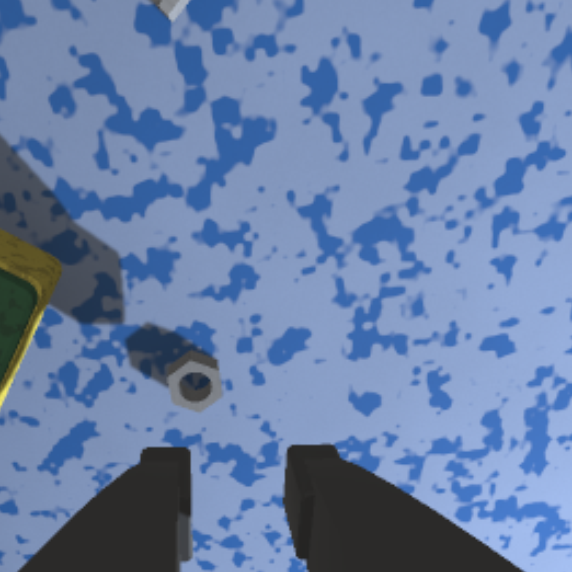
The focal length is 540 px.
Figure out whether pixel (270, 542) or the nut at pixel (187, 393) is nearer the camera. The nut at pixel (187, 393) is nearer the lens.
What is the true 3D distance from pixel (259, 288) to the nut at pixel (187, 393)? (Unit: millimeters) About 32mm, straight-line.
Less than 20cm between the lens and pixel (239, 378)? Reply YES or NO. YES.
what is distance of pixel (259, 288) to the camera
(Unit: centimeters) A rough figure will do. It's roughly 13cm from the lens.
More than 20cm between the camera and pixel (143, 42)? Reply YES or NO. NO.
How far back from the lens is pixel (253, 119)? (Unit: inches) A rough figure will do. 5in or so.
